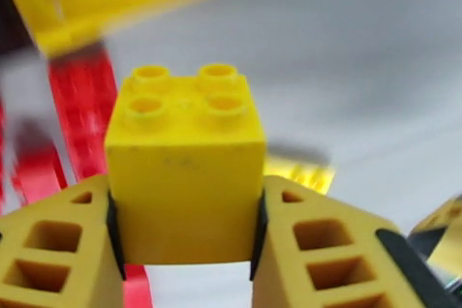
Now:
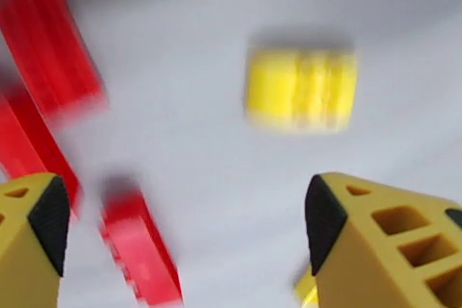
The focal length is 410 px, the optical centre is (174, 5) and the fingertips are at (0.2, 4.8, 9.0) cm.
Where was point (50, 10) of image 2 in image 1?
[105, 89]
